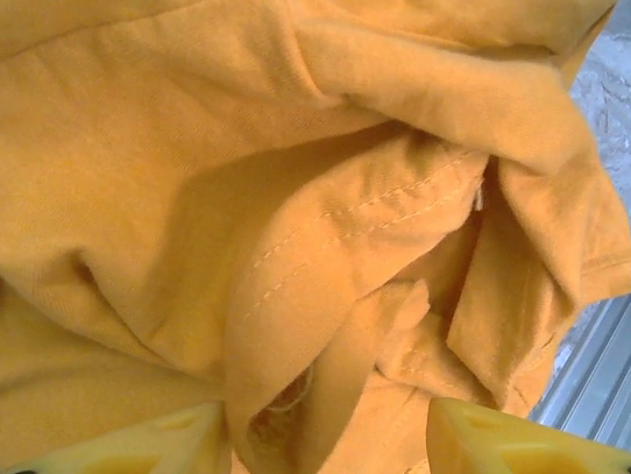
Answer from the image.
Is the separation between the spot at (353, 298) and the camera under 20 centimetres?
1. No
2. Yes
2

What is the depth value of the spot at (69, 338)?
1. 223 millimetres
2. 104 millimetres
2

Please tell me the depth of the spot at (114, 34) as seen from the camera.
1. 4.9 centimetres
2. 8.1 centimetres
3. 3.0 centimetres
2

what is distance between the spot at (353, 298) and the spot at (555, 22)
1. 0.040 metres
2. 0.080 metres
2

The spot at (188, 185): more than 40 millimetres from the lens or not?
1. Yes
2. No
1

